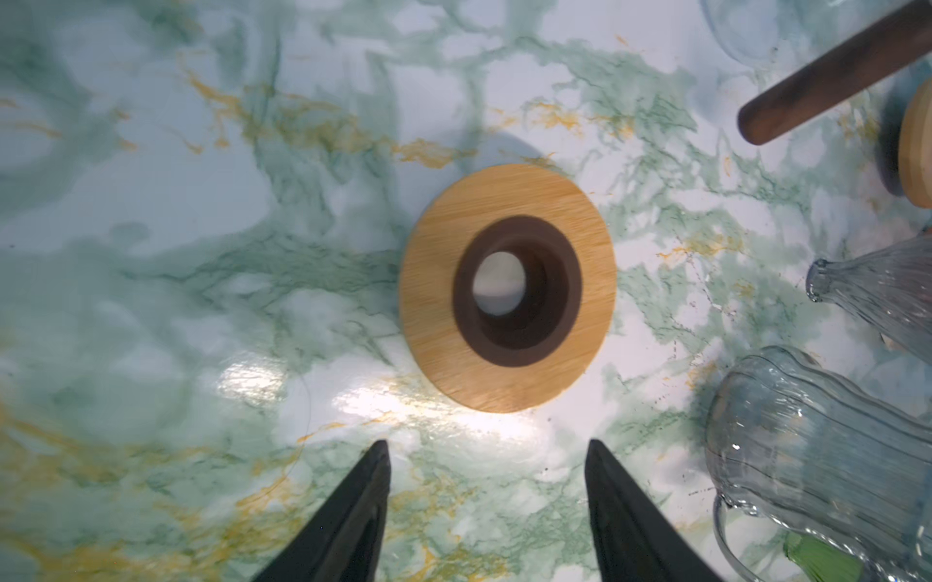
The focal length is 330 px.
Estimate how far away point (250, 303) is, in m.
0.127
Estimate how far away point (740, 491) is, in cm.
20.5
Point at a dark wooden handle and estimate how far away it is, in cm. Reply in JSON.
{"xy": [801, 98], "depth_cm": 14.9}
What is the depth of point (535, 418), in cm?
18.1
